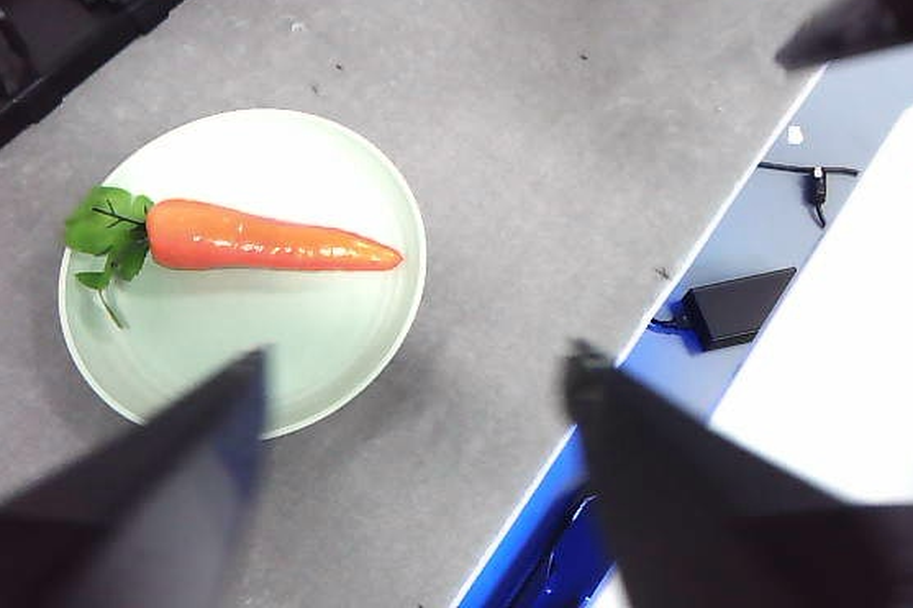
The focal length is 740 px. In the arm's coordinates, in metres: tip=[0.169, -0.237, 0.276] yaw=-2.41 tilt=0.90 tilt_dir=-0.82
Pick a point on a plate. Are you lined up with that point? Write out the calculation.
Plate: pixel (331, 328)
Spot straight below the gripper: (435, 557)
Offset right in the picture ≈ -0.056 m
Offset up in the picture ≈ 0.115 m
Picture right, in the arm's axes = (cos(yaw), sin(yaw)) = (cos(-2.41), sin(-2.41)) = (-0.744, -0.668)
Picture up, in the arm's axes = (-sin(yaw), cos(yaw)) = (0.668, -0.744)
Move = offset right * picture right + offset up * picture up = -0.056 * (-0.744, -0.668) + 0.115 * (0.668, -0.744) = (0.118, -0.048) m
Goal = tip + move = (0.169, -0.237) + (0.118, -0.048) = (0.287, -0.285) m
Distance to move = sqrt(0.118^2 + (-0.048)^2) = 0.127 m
Lined up (within 0.02 m)? 0.127 >= 0.02, so no
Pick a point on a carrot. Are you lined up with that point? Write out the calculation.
Carrot: pixel (194, 235)
Spot straight below the gripper: (435, 557)
Offset right in the picture ≈ -0.129 m
Offset up in the picture ≈ 0.155 m
Picture right, in the arm's axes = (cos(yaw), sin(yaw)) = (cos(-2.41), sin(-2.41)) = (-0.744, -0.668)
Picture up, in the arm's axes = (-sin(yaw), cos(yaw)) = (0.668, -0.744)
Move = offset right * picture right + offset up * picture up = -0.129 * (-0.744, -0.668) + 0.155 * (0.668, -0.744) = (0.200, -0.029) m
Goal = tip + move = (0.169, -0.237) + (0.200, -0.029) = (0.369, -0.266) m
Distance to move = sqrt(0.200^2 + (-0.029)^2) = 0.202 m
Lined up (within 0.02 m)? 0.202 >= 0.02, so no
